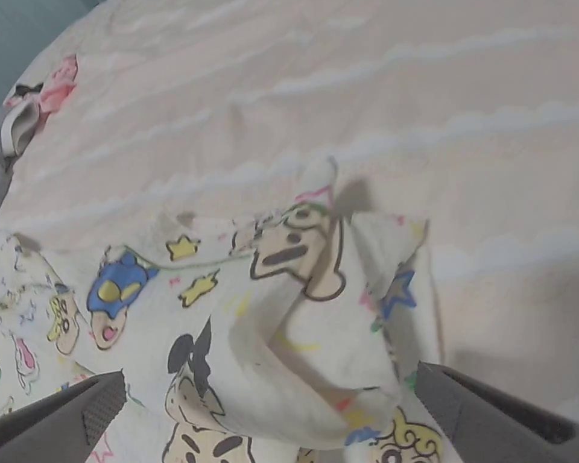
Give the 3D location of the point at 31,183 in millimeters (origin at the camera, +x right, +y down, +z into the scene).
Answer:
(-370, -67, 356)

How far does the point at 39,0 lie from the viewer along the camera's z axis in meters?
1.063

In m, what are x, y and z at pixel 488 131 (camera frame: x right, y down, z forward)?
(0.114, -0.055, 0.157)

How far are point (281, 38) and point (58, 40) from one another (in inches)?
52.93

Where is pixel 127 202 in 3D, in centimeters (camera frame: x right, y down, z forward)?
(-13.8, -2.4, 24.4)

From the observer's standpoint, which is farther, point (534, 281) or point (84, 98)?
point (84, 98)

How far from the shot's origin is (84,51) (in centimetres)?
58.9

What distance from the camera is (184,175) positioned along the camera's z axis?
0.230m

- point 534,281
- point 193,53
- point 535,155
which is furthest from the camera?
point 193,53

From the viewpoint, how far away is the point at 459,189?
0.152 meters

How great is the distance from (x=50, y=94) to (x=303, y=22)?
1.693ft

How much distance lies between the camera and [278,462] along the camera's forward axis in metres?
0.104

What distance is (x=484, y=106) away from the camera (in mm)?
164

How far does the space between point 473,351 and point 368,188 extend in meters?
0.097

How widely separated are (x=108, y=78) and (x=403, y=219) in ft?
1.579

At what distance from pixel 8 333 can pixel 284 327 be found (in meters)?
0.292

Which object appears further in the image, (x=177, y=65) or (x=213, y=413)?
(x=177, y=65)

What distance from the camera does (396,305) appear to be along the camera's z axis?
0.138 meters

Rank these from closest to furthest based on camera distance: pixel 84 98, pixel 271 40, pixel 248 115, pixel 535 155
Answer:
pixel 535 155, pixel 248 115, pixel 271 40, pixel 84 98

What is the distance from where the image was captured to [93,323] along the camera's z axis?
0.501ft

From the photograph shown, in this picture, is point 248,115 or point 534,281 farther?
point 248,115

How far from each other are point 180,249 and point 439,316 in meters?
0.147

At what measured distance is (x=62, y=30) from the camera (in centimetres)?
124.8
